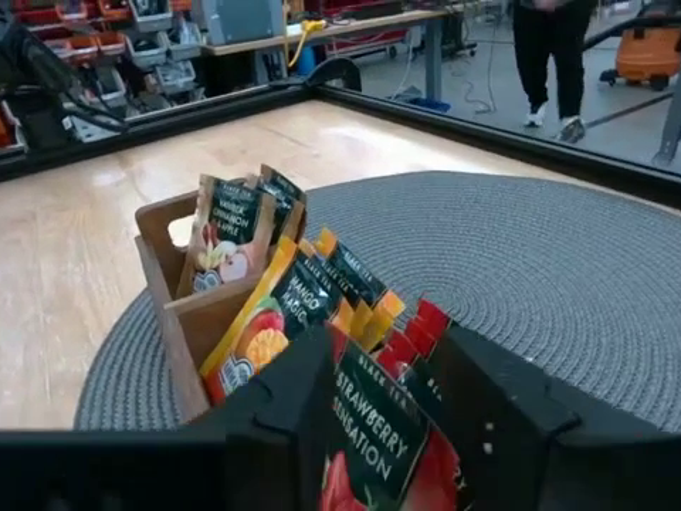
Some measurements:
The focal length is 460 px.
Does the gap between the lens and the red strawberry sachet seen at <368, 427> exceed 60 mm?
yep
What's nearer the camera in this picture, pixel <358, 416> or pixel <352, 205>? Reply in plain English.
Of pixel <358, 416> and pixel <352, 205>, the camera is closer to pixel <358, 416>.
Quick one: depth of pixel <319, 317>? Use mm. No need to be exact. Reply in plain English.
The picture puts pixel <319, 317> at a depth of 168 mm.
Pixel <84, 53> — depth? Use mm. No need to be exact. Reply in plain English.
Looking through the camera, pixel <84, 53> is about 1836 mm away.
